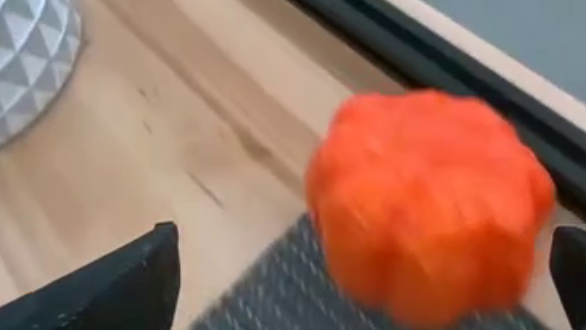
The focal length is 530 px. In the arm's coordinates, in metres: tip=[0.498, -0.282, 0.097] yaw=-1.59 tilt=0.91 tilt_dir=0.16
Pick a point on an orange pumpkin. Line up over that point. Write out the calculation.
Orange pumpkin: at (430, 187)
Spot straight below the gripper: (399, 304)
Offset right in the image ≈ 0.013 m
Offset up in the image ≈ 0.025 m
Image right, in the arm's axes = (cos(yaw), sin(yaw)) = (cos(-1.59), sin(-1.59)) = (-0.019, -1.000)
Image up, in the arm's axes = (-sin(yaw), cos(yaw)) = (1.000, -0.019)
Move = offset right × image right + offset up × image up = 0.013 × (-0.019, -1.000) + 0.025 × (1.000, -0.019) = (0.025, -0.013) m
New position = tip + move = (0.498, -0.282) + (0.025, -0.013) = (0.523, -0.295) m
Length of the move = √(0.025² + (-0.013)²) = 0.028 m
Lined up before moving (within 0.02 m)? 0.028 ≥ 0.02, so no
